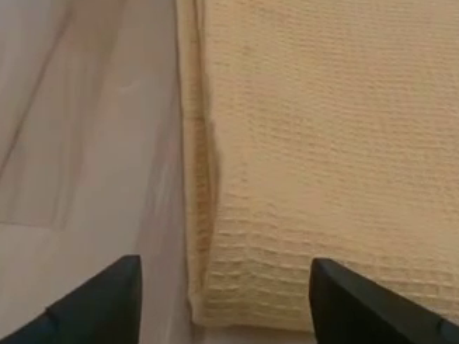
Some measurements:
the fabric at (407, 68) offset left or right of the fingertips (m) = right: 0.082
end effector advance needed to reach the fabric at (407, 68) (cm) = 10.0
